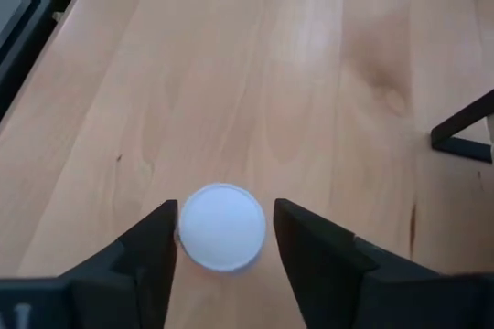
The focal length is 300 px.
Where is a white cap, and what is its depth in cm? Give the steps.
Pixel: (221, 223)
Opposite edges: (180, 219), (265, 236)
Span in pixels = sqrt((265 - 180)^2 + (236 - 219)^2) = 87 px
True span ≈ 2.6 cm
Depth = focal length * true span / span in pixels = 300 * 2.6 / 87 = 9.0 cm
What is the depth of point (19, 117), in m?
0.17
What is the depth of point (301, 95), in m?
0.18
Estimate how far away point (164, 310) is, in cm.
8.1
